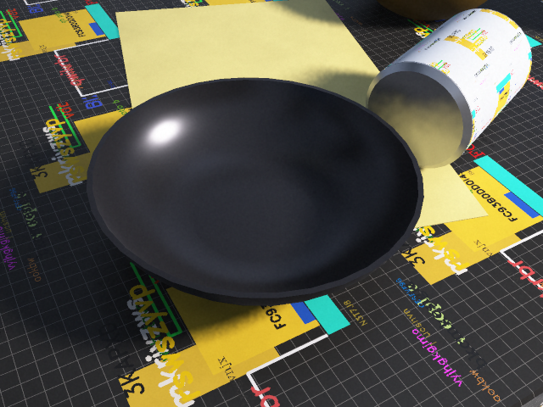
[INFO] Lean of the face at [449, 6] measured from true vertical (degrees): 32 deg
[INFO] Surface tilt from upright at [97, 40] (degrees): 90 deg
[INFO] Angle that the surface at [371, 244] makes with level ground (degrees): 41 deg
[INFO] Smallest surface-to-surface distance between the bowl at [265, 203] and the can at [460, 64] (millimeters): 15 mm
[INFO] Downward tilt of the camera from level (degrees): 43 deg
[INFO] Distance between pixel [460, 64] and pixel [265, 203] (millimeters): 146 mm
